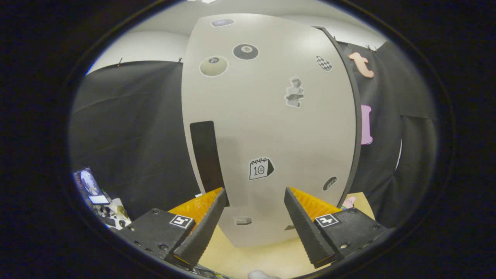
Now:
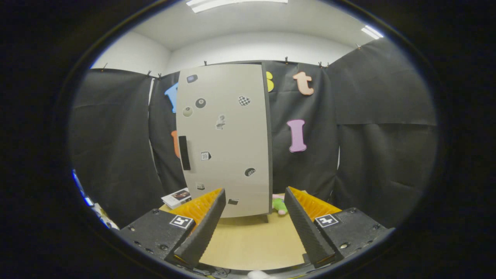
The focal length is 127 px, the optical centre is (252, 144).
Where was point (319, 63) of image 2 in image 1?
[367, 46]
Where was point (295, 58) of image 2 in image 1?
[343, 39]
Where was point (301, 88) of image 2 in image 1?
[361, 70]
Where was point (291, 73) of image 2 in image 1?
[346, 53]
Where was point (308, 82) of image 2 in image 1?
[366, 63]
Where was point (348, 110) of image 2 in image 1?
[405, 100]
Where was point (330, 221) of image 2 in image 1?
on the gripper
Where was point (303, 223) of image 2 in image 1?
on the gripper
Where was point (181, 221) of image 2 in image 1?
on the gripper
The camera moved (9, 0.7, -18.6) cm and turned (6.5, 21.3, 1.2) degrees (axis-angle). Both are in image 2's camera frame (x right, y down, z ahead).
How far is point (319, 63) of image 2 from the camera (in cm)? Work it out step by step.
Same point in image 1: (367, 46)
Lens distortion: too large to triangulate
Depth by eye ≈ 87.6 cm
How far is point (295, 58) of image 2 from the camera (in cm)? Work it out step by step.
Same point in image 1: (343, 39)
Lens distortion: too large to triangulate
Depth by eye ≈ 90.8 cm
